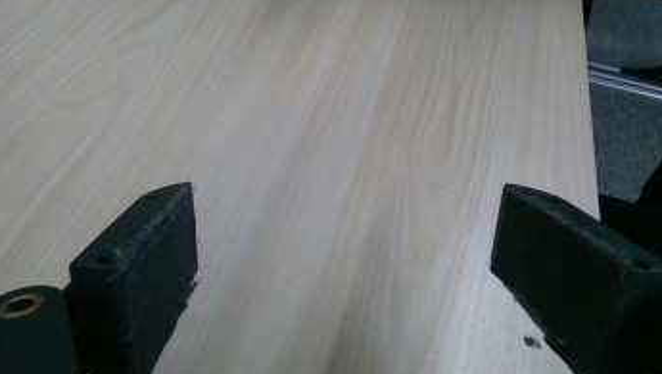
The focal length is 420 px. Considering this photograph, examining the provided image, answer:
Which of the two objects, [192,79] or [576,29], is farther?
[576,29]

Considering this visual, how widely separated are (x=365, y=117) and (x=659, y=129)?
127.0 centimetres

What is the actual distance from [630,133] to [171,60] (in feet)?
4.14

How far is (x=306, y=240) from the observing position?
165 mm

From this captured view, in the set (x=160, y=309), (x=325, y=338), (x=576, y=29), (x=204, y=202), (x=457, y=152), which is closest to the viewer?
(x=160, y=309)

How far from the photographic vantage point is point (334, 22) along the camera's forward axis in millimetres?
245

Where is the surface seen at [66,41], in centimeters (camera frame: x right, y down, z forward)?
(-14.8, -8.2, 22.1)

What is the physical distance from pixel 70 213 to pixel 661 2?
1905 mm

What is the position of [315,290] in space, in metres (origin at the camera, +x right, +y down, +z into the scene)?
(-0.006, 0.038, 0.154)

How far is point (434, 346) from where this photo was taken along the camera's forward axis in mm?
146

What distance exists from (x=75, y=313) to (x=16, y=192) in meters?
0.14

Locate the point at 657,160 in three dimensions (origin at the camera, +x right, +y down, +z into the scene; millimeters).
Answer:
(817, -68, 1083)

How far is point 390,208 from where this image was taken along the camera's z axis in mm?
176

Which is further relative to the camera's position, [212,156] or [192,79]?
[192,79]

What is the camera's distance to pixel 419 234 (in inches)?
6.72

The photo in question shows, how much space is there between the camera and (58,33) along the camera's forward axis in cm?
22.4

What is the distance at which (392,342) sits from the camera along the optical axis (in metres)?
0.15

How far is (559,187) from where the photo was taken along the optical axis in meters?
0.19

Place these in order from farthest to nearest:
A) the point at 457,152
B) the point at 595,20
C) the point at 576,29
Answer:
the point at 595,20
the point at 576,29
the point at 457,152

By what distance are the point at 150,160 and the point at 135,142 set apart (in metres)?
0.01

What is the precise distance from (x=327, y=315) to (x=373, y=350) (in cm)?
1.9

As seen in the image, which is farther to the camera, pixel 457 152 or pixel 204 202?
pixel 457 152

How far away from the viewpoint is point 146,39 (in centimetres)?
22.6
